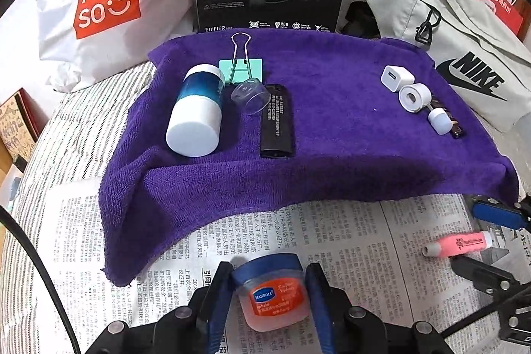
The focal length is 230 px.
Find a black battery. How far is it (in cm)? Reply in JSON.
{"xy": [277, 122], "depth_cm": 15.7}
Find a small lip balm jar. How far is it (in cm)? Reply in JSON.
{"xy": [273, 297], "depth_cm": 10.1}
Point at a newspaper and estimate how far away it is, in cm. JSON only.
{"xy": [348, 250], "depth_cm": 13.4}
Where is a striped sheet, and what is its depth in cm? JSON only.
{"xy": [86, 119], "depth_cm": 18.5}
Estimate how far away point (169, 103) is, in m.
0.15
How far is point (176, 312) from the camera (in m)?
0.07
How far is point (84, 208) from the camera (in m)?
0.13
